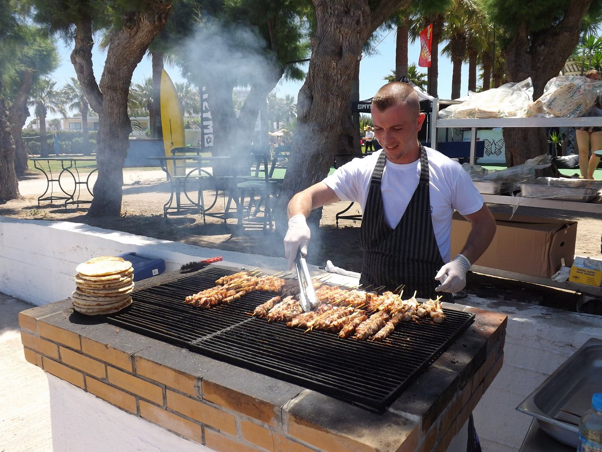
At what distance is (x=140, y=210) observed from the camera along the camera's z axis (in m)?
10.6

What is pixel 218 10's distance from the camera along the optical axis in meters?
11.7

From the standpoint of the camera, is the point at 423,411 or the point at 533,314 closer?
the point at 423,411

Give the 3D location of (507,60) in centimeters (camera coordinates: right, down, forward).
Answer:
(434, -348, 977)

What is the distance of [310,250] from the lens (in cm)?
659

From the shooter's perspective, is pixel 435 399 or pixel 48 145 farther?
pixel 48 145

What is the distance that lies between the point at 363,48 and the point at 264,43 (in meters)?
2.46

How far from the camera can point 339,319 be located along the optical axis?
2.21 meters

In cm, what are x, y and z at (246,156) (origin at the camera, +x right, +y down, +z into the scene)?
(-135, -172, 1152)

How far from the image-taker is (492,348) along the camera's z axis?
2.21 metres

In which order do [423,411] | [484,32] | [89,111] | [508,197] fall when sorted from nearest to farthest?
[423,411] → [508,197] → [484,32] → [89,111]

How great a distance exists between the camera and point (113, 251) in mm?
4648

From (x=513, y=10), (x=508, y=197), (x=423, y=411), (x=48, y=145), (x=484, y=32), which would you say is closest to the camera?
(x=423, y=411)

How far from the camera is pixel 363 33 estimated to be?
19.5ft

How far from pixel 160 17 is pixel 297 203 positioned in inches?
250

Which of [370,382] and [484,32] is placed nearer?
[370,382]

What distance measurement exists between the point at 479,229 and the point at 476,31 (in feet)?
95.8

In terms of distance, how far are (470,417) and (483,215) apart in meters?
1.11

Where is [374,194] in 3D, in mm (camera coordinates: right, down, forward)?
(434, -187, 2730)

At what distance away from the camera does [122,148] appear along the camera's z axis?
9.40 meters

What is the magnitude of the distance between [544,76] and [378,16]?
183 inches

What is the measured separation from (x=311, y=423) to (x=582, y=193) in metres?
3.19

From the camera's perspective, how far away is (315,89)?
601 centimetres
